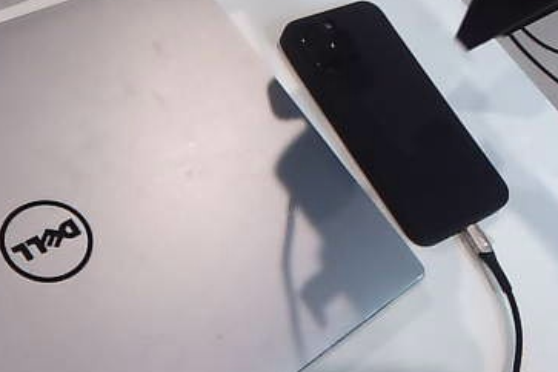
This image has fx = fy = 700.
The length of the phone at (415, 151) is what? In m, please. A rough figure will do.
0.16 metres
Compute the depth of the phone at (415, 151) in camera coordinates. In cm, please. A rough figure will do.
41 centimetres
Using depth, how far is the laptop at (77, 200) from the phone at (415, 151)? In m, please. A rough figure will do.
0.20 metres
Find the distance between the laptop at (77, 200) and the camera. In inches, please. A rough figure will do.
13 inches
